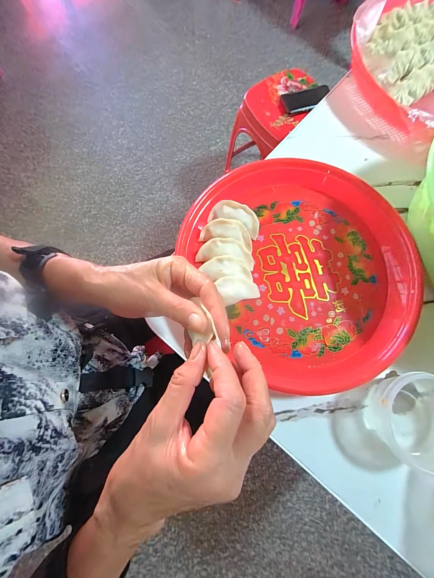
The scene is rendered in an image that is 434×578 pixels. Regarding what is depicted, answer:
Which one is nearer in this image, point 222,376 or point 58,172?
point 222,376

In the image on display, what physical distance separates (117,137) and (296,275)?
1264 millimetres

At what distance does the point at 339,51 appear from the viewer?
4.251 feet

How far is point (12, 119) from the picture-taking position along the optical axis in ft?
3.712

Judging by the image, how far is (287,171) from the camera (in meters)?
0.343

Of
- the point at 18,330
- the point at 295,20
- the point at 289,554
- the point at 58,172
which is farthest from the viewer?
the point at 295,20

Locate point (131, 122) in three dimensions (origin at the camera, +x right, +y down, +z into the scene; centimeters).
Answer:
(-44.0, -85.8, 117.5)

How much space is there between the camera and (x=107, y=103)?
1205 mm

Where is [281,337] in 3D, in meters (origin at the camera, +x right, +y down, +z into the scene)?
(0.087, 0.065, 0.303)

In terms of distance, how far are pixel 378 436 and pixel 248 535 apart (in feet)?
2.667

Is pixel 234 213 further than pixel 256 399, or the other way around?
pixel 234 213

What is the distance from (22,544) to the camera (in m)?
0.149

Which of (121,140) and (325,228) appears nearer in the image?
(325,228)

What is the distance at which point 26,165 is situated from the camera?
1.086 metres

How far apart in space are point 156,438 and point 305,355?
218 mm

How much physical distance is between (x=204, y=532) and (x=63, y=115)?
6.302 ft

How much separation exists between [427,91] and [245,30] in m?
1.428

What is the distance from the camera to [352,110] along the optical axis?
0.395 metres

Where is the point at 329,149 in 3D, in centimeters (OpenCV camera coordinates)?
(18.9, -23.4, 38.2)

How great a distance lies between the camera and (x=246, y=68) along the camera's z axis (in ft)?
4.132

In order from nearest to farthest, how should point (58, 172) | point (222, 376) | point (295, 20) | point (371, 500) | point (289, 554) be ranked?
point (222, 376)
point (371, 500)
point (289, 554)
point (58, 172)
point (295, 20)

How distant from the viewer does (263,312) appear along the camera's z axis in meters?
0.311

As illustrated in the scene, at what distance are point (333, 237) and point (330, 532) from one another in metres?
1.033
